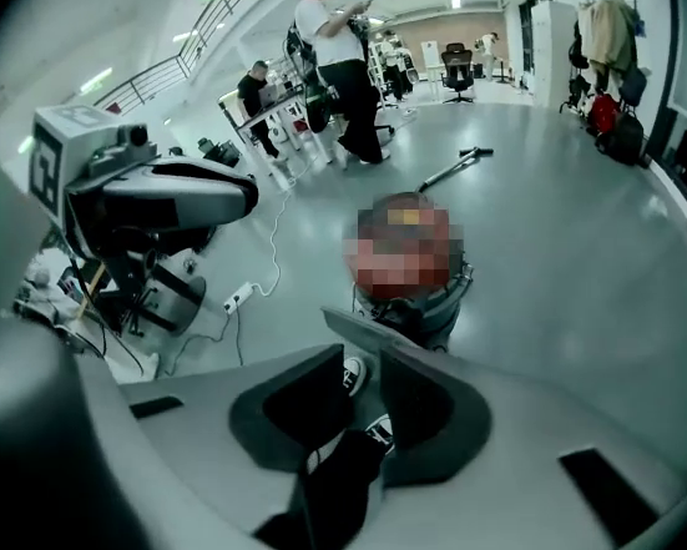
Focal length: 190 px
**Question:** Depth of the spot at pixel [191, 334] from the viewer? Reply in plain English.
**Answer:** The spot at pixel [191, 334] lies at roughly 47 inches from the camera.

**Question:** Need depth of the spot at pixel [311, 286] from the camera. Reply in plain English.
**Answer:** The camera is separated from the spot at pixel [311, 286] by 39 inches.

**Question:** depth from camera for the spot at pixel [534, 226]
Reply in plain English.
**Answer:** From where the picture was taken, the spot at pixel [534, 226] is about 26 inches away.

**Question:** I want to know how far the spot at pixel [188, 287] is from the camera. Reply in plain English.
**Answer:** The camera depth at the spot at pixel [188, 287] is 61 inches.

